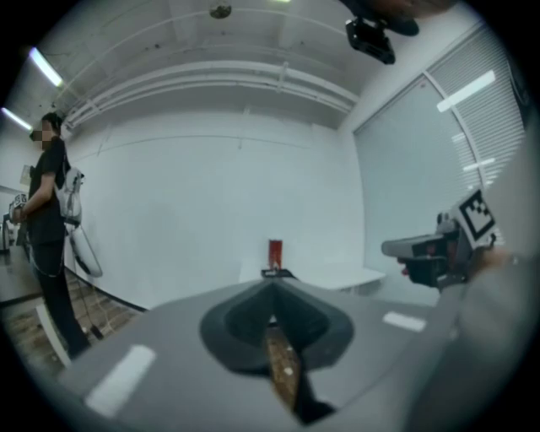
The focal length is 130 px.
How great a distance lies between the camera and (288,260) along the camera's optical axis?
1269 millimetres

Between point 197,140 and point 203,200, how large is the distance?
72.2 cm

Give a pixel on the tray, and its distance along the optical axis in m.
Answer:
[277, 273], 0.901 m

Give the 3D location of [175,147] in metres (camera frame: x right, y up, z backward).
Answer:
(-1.066, 0.784, -1.130)

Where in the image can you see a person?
(51, 228)

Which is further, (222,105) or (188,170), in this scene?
(222,105)

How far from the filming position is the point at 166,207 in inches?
41.72

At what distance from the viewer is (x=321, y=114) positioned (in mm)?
1655

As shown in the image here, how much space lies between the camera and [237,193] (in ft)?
4.039

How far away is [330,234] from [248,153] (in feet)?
4.285

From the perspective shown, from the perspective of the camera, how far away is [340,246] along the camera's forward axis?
1428 millimetres

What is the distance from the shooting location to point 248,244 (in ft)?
3.941

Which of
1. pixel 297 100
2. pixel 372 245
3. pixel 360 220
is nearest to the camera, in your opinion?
pixel 372 245

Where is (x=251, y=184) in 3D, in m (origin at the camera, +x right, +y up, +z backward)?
(-0.195, 0.333, -1.273)

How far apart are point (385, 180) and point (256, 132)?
4.903ft

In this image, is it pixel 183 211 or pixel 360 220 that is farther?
pixel 360 220

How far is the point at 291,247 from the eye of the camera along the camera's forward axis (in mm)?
1292

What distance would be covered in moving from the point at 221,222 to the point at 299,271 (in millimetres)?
851

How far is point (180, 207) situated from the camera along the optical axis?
1.093 m
